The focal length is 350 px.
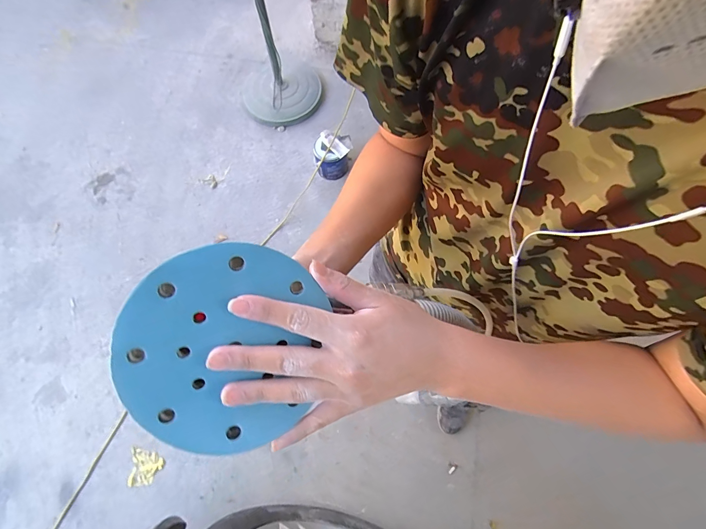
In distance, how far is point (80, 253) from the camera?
1507mm

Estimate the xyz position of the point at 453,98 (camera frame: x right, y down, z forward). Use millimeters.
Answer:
(75, -125, 263)

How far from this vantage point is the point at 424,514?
1.171 metres

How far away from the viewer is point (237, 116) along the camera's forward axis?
170.7cm

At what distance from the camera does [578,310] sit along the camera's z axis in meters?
0.322

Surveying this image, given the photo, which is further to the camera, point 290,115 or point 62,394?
point 290,115

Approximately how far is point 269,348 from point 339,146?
1354 millimetres

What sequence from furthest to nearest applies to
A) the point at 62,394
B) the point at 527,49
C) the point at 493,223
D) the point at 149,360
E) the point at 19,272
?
1. the point at 19,272
2. the point at 62,394
3. the point at 493,223
4. the point at 149,360
5. the point at 527,49

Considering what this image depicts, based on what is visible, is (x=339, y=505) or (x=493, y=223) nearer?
(x=493, y=223)

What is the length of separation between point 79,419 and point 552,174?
5.485 feet

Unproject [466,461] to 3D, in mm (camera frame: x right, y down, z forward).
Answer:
(395, 688, 1222)

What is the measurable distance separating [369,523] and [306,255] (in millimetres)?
1111

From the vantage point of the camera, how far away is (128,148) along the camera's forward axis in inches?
64.68

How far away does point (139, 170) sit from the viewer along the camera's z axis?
5.260ft

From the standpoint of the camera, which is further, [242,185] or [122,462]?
[242,185]

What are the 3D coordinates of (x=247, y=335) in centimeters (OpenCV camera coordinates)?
(-7.6, 5.1, 25.2)

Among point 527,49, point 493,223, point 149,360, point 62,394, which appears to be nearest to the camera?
point 527,49

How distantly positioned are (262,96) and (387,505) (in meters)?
1.818

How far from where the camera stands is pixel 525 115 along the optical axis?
0.235 metres

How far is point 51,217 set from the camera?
1.565 metres

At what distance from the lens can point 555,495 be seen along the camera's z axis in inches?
48.59

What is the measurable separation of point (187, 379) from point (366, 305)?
137mm

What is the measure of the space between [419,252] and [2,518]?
1.702 meters
